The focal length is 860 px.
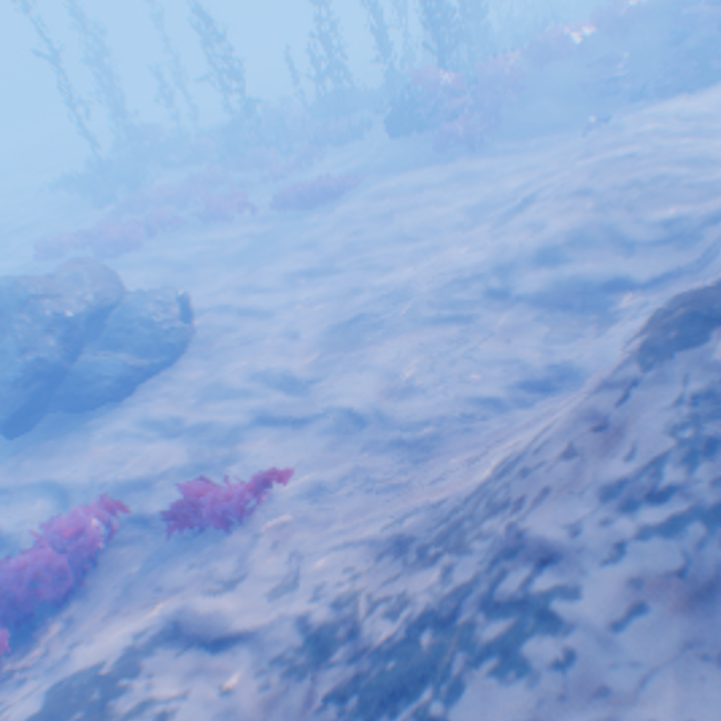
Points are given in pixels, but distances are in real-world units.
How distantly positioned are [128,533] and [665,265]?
25.7 feet

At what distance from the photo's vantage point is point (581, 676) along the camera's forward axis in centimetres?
432

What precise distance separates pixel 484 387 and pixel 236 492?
132 inches

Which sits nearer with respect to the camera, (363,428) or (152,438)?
(363,428)

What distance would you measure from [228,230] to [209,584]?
16842 mm

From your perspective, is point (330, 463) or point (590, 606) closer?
point (590, 606)

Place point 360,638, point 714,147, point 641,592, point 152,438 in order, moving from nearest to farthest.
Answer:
point 641,592
point 360,638
point 152,438
point 714,147

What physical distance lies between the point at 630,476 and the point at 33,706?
5.29 m

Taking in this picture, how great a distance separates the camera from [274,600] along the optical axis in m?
7.08

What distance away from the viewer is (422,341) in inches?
495

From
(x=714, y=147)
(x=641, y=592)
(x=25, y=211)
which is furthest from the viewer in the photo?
(x=25, y=211)

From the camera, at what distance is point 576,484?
5.20 metres

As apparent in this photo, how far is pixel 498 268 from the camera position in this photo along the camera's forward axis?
13627 mm

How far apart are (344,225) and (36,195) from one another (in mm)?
23593

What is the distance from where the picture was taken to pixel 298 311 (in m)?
16.6

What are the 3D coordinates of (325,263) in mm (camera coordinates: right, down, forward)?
(-734, -2051, 18821)

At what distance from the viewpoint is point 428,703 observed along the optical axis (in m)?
4.75

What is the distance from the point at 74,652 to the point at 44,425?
8006mm

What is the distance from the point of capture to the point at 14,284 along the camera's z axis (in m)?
16.0

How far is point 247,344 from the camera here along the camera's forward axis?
15979 mm

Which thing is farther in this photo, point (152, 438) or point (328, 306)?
point (328, 306)

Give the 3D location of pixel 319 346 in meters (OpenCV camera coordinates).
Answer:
(-0.65, -0.18, 14.28)

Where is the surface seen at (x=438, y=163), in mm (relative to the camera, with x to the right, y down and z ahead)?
(2148, -5264, 23544)
